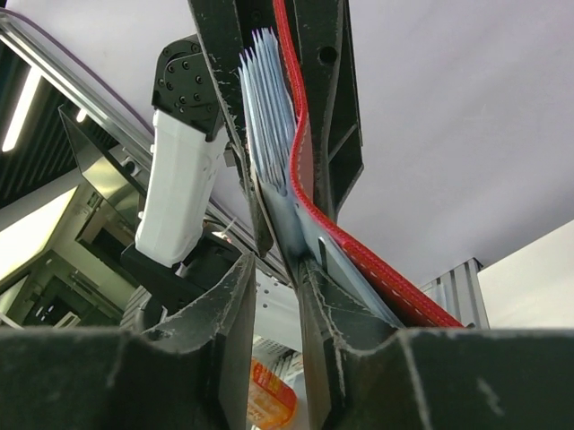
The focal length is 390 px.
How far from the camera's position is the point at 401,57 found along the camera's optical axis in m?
0.561

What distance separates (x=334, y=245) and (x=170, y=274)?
34.4cm

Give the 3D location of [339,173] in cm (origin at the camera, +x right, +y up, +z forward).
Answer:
(2.7, 2.1, 20.0)

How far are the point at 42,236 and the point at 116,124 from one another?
470.8 centimetres

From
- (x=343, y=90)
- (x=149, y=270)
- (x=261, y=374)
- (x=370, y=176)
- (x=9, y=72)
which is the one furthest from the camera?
(x=9, y=72)

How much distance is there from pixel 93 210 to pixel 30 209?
889 mm

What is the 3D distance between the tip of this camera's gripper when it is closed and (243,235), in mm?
611

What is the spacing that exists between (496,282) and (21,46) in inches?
35.86

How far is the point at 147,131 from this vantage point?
743 millimetres

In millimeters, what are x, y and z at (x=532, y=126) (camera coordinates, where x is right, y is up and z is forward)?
(355, 128, 563)

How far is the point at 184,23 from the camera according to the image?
617 mm

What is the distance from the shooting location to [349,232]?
73.5 cm

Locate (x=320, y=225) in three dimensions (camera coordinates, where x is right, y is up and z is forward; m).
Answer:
(0.010, -0.003, 0.113)

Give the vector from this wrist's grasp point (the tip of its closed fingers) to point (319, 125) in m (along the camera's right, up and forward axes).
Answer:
(0.017, 0.054, 0.009)

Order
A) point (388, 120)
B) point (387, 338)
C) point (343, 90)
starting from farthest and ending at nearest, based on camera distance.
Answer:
1. point (388, 120)
2. point (343, 90)
3. point (387, 338)

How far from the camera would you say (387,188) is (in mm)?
670

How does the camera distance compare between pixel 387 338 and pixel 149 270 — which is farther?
pixel 149 270

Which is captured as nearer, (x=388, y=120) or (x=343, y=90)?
(x=343, y=90)

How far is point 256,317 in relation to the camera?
0.423 meters

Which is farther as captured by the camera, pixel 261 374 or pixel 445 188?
pixel 261 374

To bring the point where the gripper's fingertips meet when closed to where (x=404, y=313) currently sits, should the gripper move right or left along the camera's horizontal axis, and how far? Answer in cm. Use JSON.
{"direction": "right", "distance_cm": 3.6}

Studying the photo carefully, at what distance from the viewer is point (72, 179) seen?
437.3 cm

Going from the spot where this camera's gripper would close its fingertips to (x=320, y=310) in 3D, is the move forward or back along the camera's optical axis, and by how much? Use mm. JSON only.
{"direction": "back", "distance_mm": 60}

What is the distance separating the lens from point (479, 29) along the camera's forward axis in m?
0.520

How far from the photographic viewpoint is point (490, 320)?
559 mm

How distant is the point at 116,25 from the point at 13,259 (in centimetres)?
475.3

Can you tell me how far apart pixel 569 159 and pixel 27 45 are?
3.032 ft
